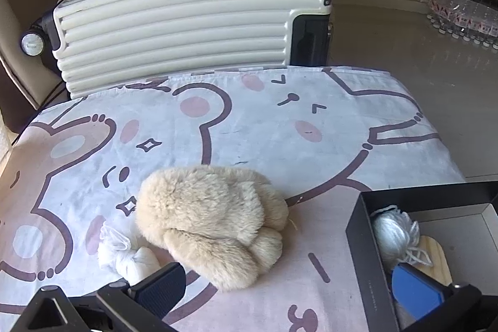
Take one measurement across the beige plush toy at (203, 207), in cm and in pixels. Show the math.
Physical span ≈ 14.7 cm
Opposite edges: (151, 174), (279, 257)
Apparent span = sqrt((279 - 151)^2 + (257 - 174)^2) = 153 px
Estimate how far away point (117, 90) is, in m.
0.464
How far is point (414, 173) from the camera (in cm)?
39.0
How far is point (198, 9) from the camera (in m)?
0.405
